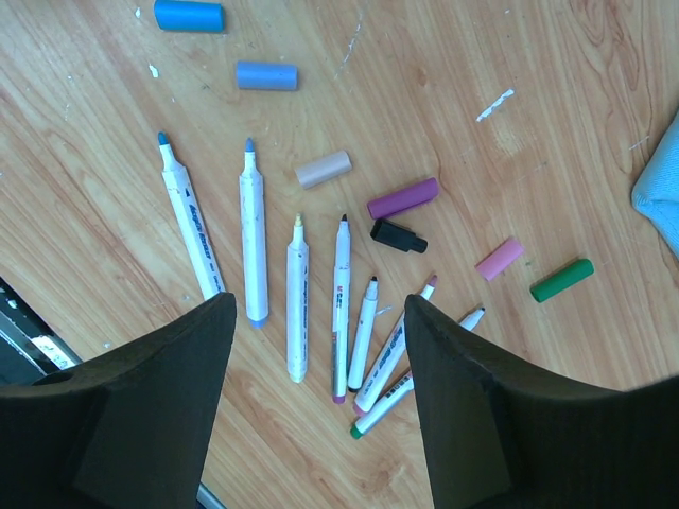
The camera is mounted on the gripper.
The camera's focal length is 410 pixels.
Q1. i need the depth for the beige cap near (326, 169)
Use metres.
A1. Roughly 0.227 metres.

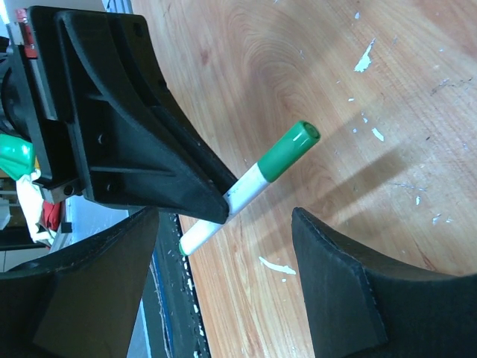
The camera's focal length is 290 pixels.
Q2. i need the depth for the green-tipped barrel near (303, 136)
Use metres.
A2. Roughly 0.119 metres.

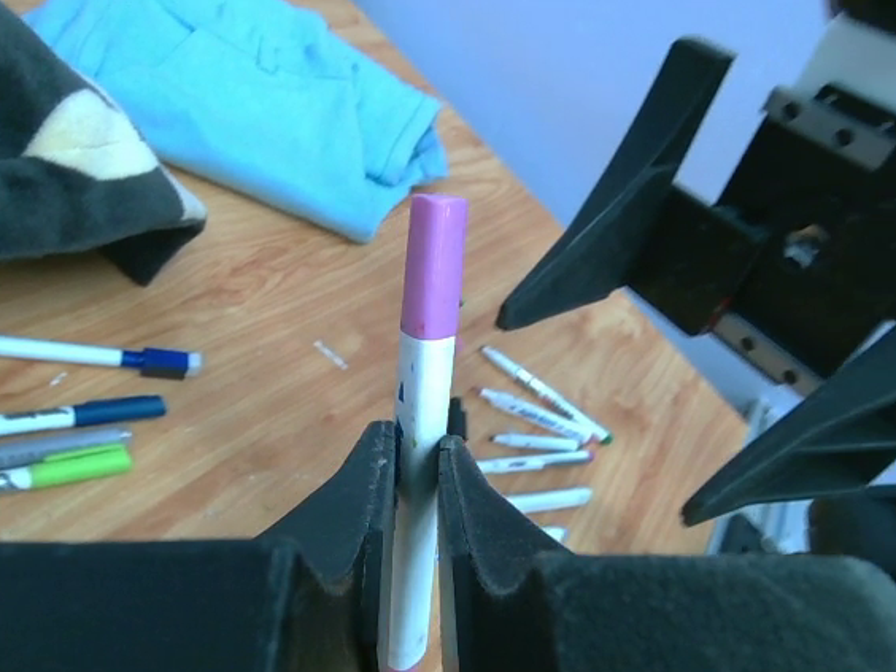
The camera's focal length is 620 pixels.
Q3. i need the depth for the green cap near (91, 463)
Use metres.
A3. Roughly 0.277 metres.

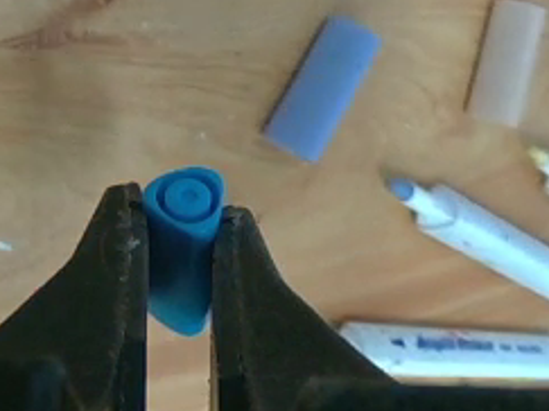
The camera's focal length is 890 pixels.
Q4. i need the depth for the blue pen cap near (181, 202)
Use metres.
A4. Roughly 0.127 metres.

